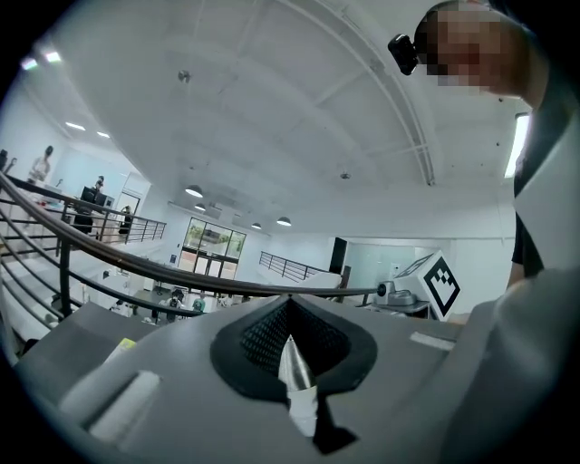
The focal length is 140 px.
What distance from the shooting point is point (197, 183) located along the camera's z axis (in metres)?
5.460

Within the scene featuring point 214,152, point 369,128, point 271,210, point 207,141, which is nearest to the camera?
point 369,128

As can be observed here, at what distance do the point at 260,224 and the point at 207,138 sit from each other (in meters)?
4.997

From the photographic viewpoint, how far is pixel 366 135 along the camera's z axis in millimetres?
2115

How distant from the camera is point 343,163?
310.5 cm

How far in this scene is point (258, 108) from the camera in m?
2.110

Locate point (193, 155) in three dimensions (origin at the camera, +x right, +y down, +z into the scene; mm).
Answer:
(-3183, -2454, 3665)

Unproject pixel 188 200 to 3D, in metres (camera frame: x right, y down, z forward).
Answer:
(-5.078, -1.434, 5.867)

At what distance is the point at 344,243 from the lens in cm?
557.7

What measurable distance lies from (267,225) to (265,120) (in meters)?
5.479

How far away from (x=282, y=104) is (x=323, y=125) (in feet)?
2.838

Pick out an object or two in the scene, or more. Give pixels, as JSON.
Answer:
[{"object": "lamp", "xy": [297, 385]}]

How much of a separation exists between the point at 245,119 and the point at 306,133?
1368 millimetres

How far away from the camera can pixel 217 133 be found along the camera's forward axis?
2.849 metres

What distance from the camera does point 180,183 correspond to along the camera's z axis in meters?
5.099

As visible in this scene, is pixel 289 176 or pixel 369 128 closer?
pixel 369 128

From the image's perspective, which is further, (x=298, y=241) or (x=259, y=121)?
(x=298, y=241)

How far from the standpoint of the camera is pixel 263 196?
5943mm
